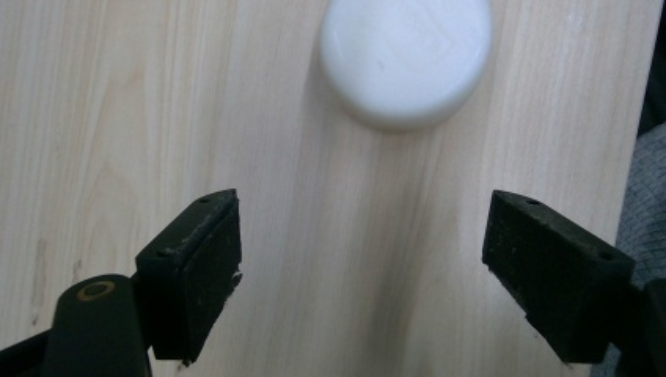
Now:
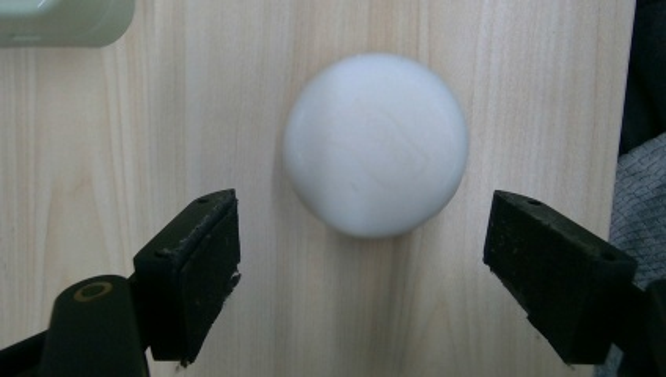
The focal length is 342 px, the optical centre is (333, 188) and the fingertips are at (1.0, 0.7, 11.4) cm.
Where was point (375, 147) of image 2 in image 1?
[404, 29]
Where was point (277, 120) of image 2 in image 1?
[316, 22]
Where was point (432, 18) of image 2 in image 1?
out of view
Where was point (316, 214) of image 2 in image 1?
[345, 101]
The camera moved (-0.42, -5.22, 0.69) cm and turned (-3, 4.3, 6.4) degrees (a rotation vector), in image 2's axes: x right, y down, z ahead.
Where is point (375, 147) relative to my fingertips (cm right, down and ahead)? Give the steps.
Match in image 1: (404, 29)
Lens distortion: small
Corrected for the turn = (404, 29) rotated by (3, -4.3, -6.4) degrees = (360, 3)
Parallax in y = 3 - 147 = -144 px
Pixels from centre = 3 - 188 = -185 px
Depth = (focal length * move down - pixels from centre * move ahead) / parallax = (342 * (-5.22) - (-185) * 0.69) / (-144) = (-1785.24 - (-127.65)) / (-144) = -1657.59 / (-144) = 11.5 cm
Right of the camera = (x - centre x) * depth / focal length = (375 - 333) * 11.5 / 342 = 1.4 cm
Down from the camera = (y - centre y) * depth / focal length = (147 - 188) * 11.5 / 342 = -1.4 cm
Offset = (right, down, depth) - fingertips = (1.4, -1.4, 11.5) - (1.0, 0.7, 11.4) = (0.4, -2.1, 0.1) cm
Between the fingers? no
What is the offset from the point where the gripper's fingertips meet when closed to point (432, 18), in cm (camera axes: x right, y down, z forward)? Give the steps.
Match in image 1: out of view, so can't triangulate
Depth by eye ≈ 14.4 cm
Right of the camera = (x - centre x) * depth / focal length = (432 - 333) * 14.4 / 342 = 4.2 cm
Down from the camera = (y - centre y) * depth / focal length = (18 - 188) * 14.4 / 342 = -7.2 cm
Offset = (right, down, depth) - fingertips = (4.2, -7.2, 14.4) - (1.0, 0.7, 11.4) = (3.2, -7.9, 3.0) cm
Between the fingers? no
